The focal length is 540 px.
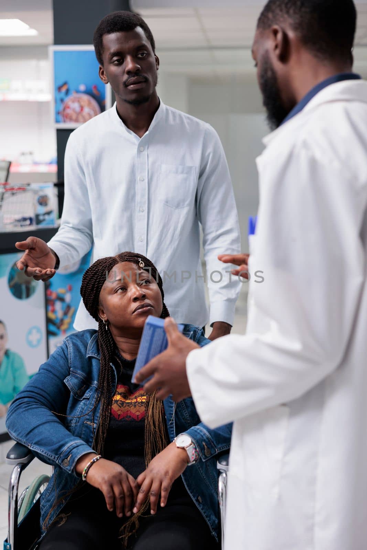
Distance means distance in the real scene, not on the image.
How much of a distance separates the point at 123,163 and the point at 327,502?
1.37 meters

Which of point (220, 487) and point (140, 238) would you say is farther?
point (140, 238)

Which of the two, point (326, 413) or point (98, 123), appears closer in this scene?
point (326, 413)

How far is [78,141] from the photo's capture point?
196 centimetres

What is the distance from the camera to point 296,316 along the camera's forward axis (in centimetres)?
75

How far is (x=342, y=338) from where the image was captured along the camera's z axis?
77cm

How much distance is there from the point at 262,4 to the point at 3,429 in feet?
13.1

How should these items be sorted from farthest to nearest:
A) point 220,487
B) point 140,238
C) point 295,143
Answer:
1. point 140,238
2. point 220,487
3. point 295,143

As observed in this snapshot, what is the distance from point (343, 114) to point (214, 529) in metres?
1.08

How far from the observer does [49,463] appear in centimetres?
143

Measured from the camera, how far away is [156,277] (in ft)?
5.75

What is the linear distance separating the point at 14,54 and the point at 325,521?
754 cm

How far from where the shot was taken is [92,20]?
13.2ft

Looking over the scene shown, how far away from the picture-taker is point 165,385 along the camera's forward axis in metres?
0.89

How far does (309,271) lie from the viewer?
2.45ft

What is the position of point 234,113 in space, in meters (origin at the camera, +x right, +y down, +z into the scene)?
(0.56, -1.76, 5.95)

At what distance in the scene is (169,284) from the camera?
1.88 metres

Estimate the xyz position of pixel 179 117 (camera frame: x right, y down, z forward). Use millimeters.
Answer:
(-15, -573, 1977)

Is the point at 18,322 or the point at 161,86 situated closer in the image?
the point at 18,322

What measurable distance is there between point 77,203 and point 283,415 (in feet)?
4.53

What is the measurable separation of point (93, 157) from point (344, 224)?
1.36m

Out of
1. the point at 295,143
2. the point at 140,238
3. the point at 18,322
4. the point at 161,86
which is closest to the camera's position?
the point at 295,143

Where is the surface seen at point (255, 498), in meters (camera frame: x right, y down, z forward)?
(0.12, 0.36, 0.88)
